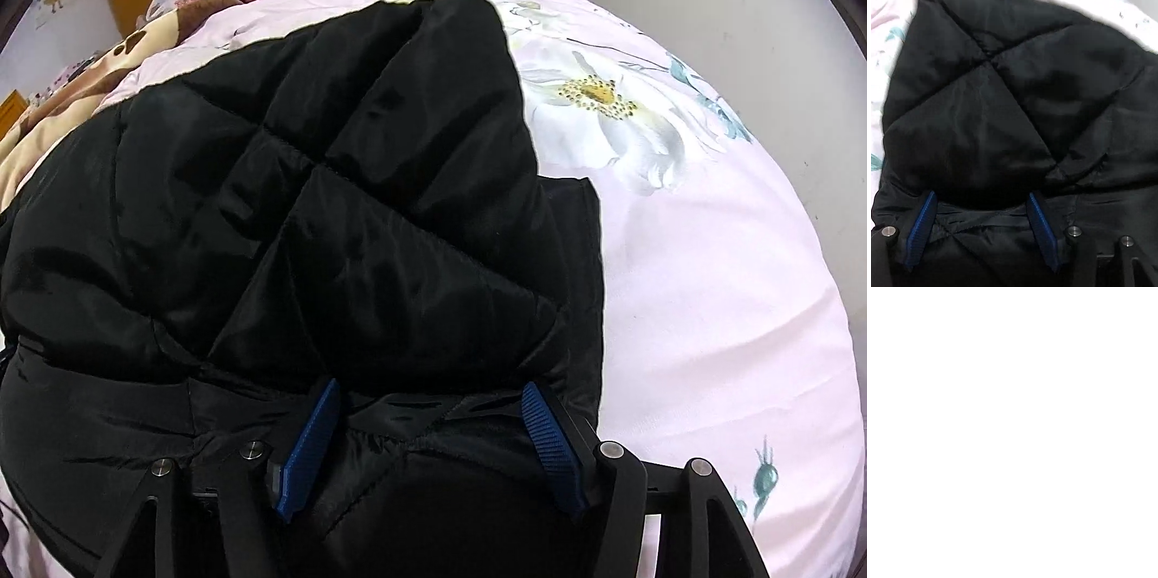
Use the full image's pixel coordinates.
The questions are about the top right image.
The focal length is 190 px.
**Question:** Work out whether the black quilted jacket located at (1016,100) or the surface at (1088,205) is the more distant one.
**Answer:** the surface at (1088,205)

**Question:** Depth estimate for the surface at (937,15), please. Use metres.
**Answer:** Estimated at 0.083 m.

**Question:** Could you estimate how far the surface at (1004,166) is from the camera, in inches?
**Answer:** Its depth is about 4.2 in.

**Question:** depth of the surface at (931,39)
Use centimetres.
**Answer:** I'd estimate 8.6 cm.

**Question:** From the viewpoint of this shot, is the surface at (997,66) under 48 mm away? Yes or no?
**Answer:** no

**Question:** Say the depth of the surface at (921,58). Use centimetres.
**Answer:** Roughly 8.8 cm from the viewpoint.

